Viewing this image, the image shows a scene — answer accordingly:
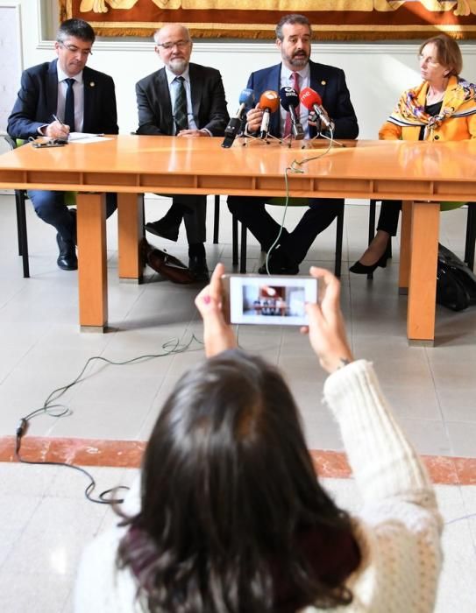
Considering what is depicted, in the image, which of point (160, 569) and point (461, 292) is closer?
point (160, 569)

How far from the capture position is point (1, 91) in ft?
20.3

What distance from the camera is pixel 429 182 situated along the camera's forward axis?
3289mm

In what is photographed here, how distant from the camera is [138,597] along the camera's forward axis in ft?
3.00

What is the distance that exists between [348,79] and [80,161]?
2.96 metres

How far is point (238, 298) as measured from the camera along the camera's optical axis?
1436 millimetres

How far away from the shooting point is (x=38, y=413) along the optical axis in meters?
2.87

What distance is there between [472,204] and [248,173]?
5.15ft

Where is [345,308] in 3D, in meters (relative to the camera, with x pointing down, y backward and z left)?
(0.01, -3.95, -0.47)

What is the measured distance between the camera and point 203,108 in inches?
181

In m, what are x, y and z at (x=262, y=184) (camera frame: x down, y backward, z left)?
(-0.46, -3.34, -0.09)

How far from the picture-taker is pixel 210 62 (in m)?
6.03

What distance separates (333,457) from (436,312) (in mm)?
1505

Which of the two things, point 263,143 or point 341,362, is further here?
point 263,143

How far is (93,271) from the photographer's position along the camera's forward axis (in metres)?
3.55

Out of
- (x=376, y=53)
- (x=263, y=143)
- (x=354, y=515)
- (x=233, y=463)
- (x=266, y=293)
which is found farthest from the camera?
(x=376, y=53)

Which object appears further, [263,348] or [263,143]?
[263,143]

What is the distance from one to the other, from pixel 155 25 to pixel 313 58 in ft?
3.51

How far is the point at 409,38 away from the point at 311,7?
678mm

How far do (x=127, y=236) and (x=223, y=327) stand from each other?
2993 millimetres

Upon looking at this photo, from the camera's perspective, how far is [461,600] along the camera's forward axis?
1.98m

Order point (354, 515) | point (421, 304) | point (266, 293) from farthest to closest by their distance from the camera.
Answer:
point (421, 304) → point (266, 293) → point (354, 515)

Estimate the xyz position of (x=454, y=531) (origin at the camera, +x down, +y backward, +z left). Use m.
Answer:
(0.56, -2.24, -0.54)
